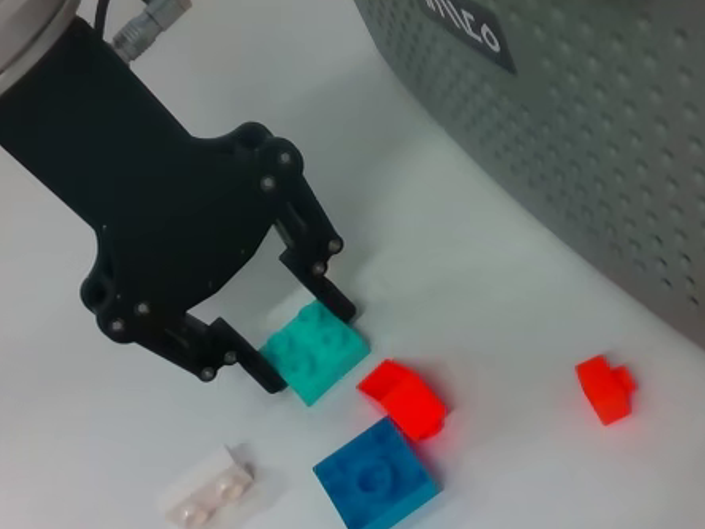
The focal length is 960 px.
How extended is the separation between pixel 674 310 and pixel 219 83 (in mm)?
285

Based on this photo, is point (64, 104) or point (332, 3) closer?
point (64, 104)

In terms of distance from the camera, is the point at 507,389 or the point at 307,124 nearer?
the point at 507,389

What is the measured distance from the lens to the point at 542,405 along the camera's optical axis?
320mm

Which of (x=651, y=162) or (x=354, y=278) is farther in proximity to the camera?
(x=354, y=278)

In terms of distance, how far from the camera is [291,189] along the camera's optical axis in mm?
326

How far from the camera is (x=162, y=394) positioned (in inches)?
15.35

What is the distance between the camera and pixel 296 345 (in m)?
0.365

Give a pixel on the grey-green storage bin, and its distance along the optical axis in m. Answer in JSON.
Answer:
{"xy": [662, 131], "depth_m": 0.228}

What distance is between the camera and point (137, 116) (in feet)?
0.942

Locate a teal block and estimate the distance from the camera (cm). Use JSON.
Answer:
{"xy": [319, 353], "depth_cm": 35.9}

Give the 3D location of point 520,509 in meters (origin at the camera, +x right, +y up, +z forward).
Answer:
(0.053, -0.078, 0.303)

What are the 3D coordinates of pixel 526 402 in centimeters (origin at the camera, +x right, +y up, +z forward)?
(5.9, -4.7, 32.4)

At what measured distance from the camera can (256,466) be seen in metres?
0.352

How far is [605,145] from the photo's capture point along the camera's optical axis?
0.841 ft

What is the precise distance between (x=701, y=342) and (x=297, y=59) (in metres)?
0.265

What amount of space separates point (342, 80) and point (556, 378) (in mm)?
201

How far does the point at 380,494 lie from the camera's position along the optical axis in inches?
12.34

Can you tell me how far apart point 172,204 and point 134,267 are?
0.94 inches
